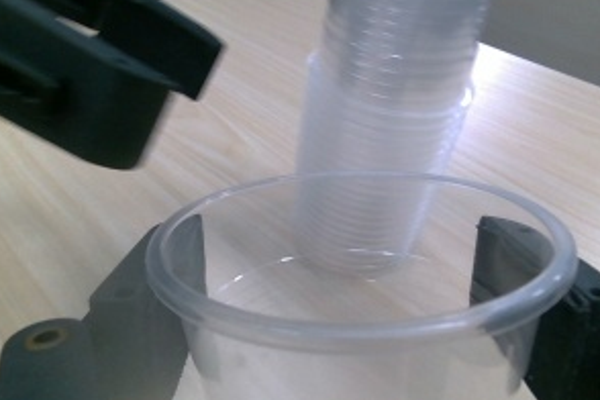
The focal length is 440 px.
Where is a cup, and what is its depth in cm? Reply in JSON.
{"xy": [360, 366], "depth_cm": 5.9}
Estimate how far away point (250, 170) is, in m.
0.279
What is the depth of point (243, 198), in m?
0.115
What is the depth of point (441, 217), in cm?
12.1
